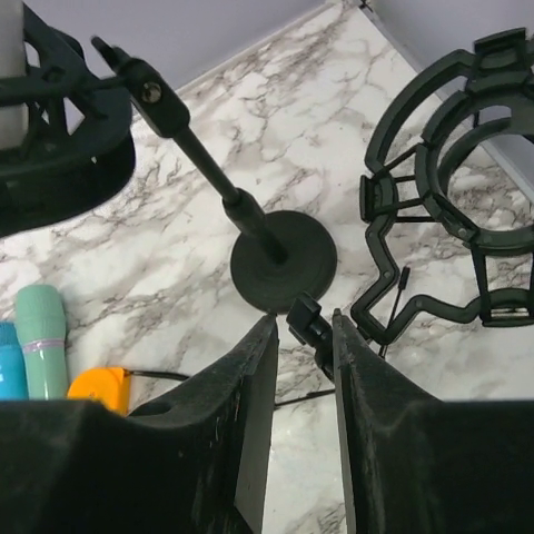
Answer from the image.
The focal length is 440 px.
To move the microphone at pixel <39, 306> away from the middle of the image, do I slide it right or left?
left
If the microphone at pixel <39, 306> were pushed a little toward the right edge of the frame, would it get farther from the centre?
no
